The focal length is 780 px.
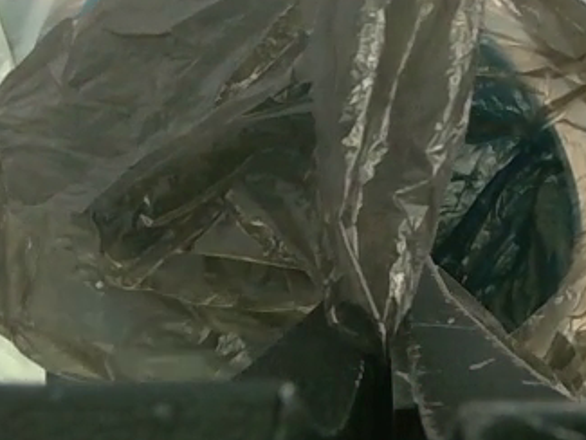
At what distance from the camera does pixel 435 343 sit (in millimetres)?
92

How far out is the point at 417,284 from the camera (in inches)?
4.49

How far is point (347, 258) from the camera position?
0.108m

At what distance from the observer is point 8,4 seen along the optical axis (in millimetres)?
382

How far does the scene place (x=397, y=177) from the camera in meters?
0.112

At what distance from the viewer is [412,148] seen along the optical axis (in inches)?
4.44

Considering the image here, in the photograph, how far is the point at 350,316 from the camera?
103 mm

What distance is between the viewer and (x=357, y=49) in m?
0.116

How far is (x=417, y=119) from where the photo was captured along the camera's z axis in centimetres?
11.4
